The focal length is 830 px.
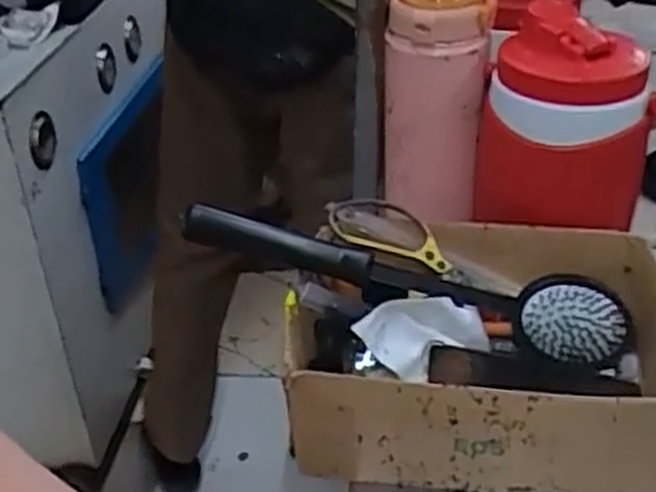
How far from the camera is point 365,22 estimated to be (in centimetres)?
89.5

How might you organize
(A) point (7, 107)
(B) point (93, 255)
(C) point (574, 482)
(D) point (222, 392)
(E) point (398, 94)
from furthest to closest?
(D) point (222, 392) → (B) point (93, 255) → (A) point (7, 107) → (E) point (398, 94) → (C) point (574, 482)

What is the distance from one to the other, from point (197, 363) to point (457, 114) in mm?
966

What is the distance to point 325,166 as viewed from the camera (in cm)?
116.1

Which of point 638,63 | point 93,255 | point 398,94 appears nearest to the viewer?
point 638,63

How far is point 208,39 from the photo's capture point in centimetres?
111.1

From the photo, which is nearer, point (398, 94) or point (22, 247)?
point (398, 94)

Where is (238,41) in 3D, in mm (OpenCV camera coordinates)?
(-117, -265, 1081)

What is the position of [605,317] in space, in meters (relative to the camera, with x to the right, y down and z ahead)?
(0.210, 0.054, 0.629)

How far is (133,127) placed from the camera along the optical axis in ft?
5.58

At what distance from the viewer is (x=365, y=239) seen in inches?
27.45

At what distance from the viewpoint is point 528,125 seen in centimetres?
69.1

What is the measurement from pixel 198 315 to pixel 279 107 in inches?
21.57

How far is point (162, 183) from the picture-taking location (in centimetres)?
133.3

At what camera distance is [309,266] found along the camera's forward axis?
0.66 meters

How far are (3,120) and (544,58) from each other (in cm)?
75.4

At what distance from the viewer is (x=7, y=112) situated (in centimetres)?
112.2

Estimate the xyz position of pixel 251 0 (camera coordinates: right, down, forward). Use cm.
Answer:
(-10.0, -31.8, 108.0)

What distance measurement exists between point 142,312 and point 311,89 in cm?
66.4

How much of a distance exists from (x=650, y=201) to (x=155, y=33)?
3.244 feet

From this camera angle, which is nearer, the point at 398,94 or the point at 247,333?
the point at 398,94

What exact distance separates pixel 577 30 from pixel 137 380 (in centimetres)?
117.1
